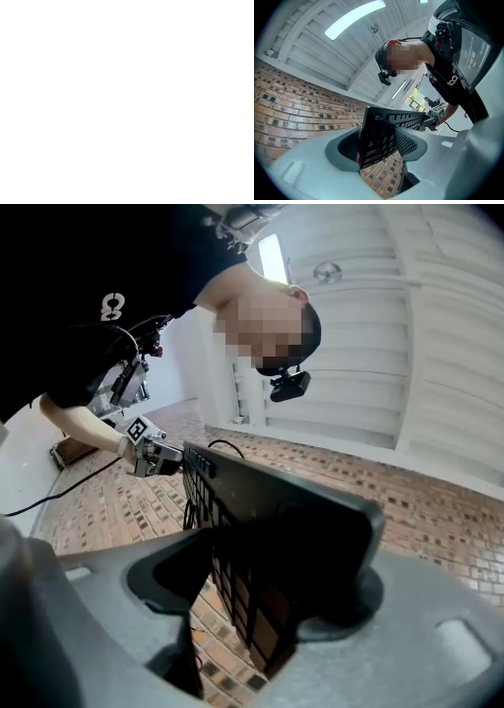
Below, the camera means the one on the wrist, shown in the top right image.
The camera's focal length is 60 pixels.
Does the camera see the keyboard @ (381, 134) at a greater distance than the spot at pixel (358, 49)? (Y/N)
N
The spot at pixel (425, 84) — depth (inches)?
~66.1 inches
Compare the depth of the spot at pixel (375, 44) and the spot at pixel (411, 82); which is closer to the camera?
the spot at pixel (375, 44)
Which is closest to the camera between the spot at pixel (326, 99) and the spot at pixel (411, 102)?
the spot at pixel (326, 99)
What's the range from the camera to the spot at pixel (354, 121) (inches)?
~26.7 inches
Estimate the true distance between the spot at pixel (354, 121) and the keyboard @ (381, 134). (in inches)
~27.5 inches
